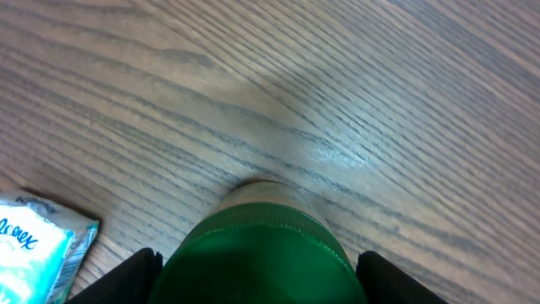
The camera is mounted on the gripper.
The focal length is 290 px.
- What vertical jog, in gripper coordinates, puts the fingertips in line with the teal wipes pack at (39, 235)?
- Shift 2 cm down.
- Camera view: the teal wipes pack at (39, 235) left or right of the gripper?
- I'd say left.
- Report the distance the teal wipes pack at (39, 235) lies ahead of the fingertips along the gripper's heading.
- 4 cm more.
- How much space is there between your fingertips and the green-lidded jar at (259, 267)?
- Around 2 cm to the green-lidded jar at (259, 267).
